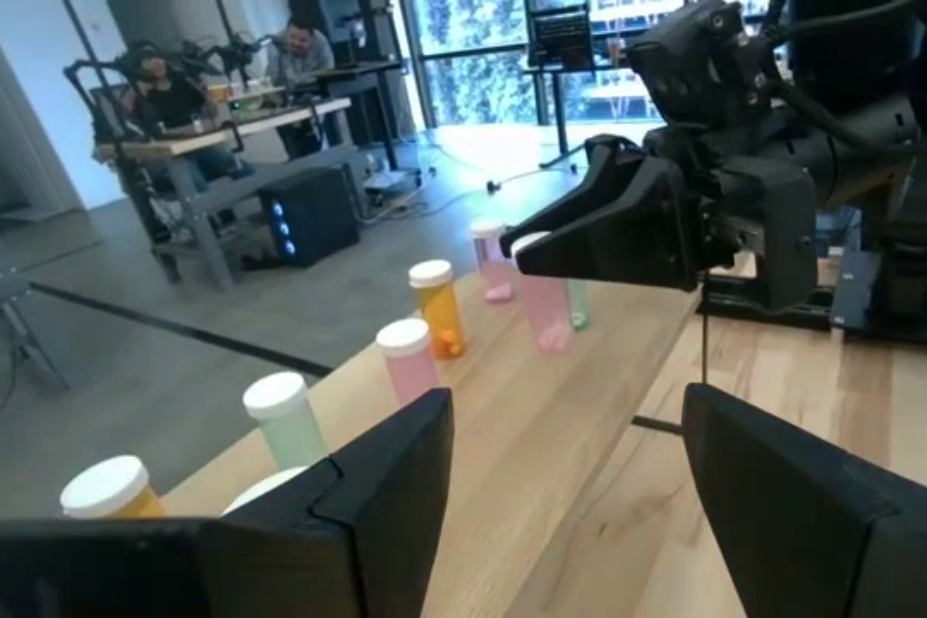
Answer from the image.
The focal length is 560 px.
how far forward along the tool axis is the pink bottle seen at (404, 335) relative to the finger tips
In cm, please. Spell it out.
sixteen centimetres
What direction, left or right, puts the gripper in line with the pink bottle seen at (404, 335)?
left
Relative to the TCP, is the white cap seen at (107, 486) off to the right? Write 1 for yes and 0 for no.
0
